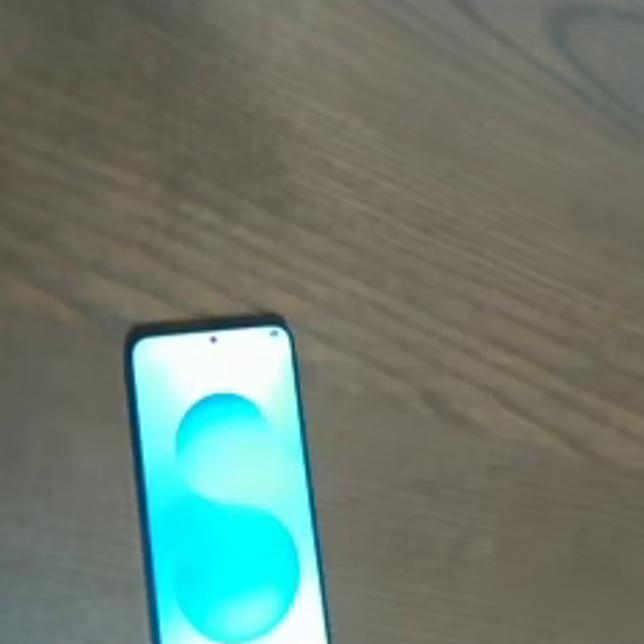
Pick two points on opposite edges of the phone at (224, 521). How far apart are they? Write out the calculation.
True size ≈ 7.5 cm
Opposite edges: (143, 530), (316, 512)
Size in pixels = √((316 - 143)² + (530 - 512)²) = 174 px
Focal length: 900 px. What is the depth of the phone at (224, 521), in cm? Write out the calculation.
Depth = focal length × true size / size in pixels = 900 × 7.5 / 174 = 38.8 cm
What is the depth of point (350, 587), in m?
0.398
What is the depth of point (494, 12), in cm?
50.8
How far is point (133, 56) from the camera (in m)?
0.400
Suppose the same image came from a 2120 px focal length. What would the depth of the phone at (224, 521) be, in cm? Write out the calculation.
Depth = focal length × true size / size in pixels = 2120 × 7.5 / 174 = 91.4 cm
